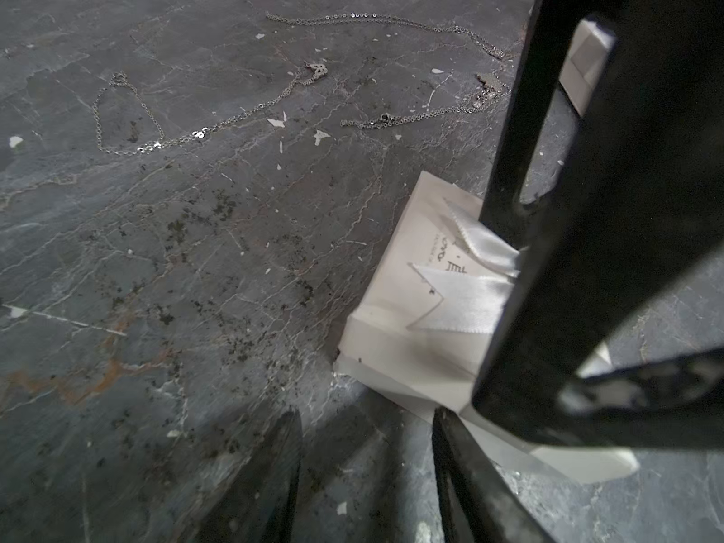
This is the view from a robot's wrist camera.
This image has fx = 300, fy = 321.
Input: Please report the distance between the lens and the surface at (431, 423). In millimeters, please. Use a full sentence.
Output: From the viewpoint of this photo, the surface at (431, 423) is 113 millimeters away.
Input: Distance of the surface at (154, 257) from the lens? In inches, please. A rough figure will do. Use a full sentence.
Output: The z-distance from the camera to the surface at (154, 257) is 5 inches.
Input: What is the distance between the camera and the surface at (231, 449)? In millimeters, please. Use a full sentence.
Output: The surface at (231, 449) lies at roughly 101 millimeters from the camera.
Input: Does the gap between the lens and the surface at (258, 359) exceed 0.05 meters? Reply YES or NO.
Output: YES
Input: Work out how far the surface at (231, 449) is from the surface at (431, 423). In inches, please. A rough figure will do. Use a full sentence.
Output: The vector from the surface at (231, 449) to the surface at (431, 423) has a length of 3 inches.
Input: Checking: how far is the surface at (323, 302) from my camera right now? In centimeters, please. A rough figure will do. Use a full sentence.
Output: The surface at (323, 302) lies at roughly 13 centimeters from the camera.
